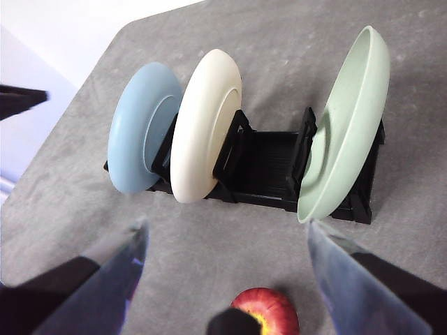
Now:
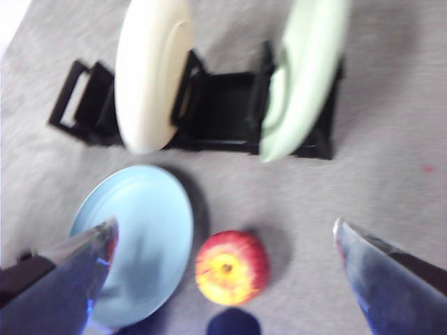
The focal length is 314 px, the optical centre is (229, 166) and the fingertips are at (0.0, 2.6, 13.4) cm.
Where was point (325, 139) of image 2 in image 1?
[363, 203]
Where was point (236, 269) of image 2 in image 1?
[265, 330]
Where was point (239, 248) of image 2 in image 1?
[270, 307]
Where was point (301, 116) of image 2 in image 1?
[339, 177]
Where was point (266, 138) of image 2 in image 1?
[304, 196]
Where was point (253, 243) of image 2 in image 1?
[284, 304]
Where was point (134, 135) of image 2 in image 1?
[180, 183]
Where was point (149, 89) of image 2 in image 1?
[199, 146]
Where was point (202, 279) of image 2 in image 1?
out of view
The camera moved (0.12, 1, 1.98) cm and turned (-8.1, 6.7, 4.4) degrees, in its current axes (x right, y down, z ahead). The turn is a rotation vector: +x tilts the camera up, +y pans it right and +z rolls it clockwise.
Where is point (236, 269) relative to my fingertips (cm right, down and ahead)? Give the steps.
Match in image 1: (265, 330)
Lens distortion: small
Without the rotation = (265, 330) rotated by (8.1, -6.7, -4.4) degrees = (237, 274)
Parallax in y = 274 − 269 = 5 px, too small to triangulate
Estimated depth ≈ 30.9 cm
Right of the camera = (x − centre x) × depth / focal length = (236 − 229) × 30.9 / 314 = 0.7 cm
Down from the camera = (y − centre y) × depth / focal length = (269 − 166) × 30.9 / 314 = 10.1 cm
From the fingertips = (right, down, depth) − fingertips = (0.7, 10.1, 30.9) − (0.0, 2.6, 13.4) = (0.7, 7.5, 17.5) cm
Between the fingers? no
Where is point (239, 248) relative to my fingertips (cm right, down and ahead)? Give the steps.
Match in image 1: (270, 307)
Lens distortion: small
Without the rotation = (270, 307) rotated by (8.1, -6.7, -4.4) degrees = (240, 254)
Parallax in y = 254 − 248 = 6 px, too small to triangulate
Estimated depth ≈ 31.4 cm
Right of the camera = (x − centre x) × depth / focal length = (239 − 229) × 31.4 / 314 = 1.0 cm
Down from the camera = (y − centre y) × depth / focal length = (248 − 166) × 31.4 / 314 = 8.2 cm
From the fingertips = (right, down, depth) − fingertips = (1.0, 8.2, 31.4) − (0.0, 2.6, 13.4) = (1.0, 5.6, 18.0) cm
Between the fingers? no
